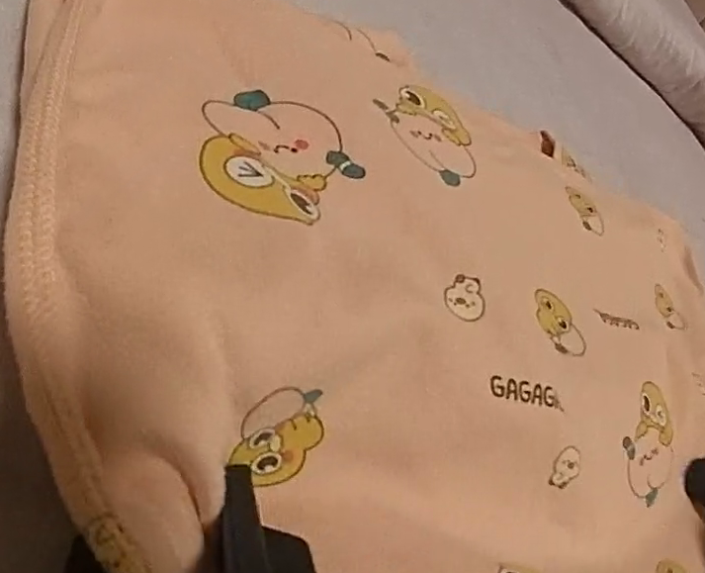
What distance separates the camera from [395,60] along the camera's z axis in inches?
9.31

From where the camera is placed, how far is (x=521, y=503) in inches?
6.34

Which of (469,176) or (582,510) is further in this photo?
(469,176)

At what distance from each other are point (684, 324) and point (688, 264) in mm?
61

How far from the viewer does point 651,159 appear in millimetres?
464

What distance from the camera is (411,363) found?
0.493ft

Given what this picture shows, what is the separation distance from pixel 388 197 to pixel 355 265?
34 mm

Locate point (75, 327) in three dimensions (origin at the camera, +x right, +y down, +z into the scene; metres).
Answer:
(-0.049, 0.007, 0.100)

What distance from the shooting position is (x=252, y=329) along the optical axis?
126mm

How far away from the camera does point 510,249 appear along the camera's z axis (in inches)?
8.19

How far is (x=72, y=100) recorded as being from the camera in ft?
0.42

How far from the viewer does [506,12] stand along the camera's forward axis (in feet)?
1.34

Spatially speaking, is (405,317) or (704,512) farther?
(704,512)

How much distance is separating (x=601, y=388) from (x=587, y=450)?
1.12 inches

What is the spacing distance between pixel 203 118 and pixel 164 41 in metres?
0.03

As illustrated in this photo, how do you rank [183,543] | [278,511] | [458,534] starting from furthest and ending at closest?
[458,534]
[278,511]
[183,543]

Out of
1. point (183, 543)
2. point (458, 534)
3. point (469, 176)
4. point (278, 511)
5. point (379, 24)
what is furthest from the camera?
point (379, 24)

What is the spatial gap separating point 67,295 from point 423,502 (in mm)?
95

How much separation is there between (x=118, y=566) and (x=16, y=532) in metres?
0.03

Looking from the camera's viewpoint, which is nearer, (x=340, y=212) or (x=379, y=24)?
(x=340, y=212)

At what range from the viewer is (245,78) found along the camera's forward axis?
0.17 meters

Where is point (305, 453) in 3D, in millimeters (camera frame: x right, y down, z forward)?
(-9, 35, 126)

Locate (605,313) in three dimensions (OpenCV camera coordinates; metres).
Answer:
(0.105, 0.009, 0.233)
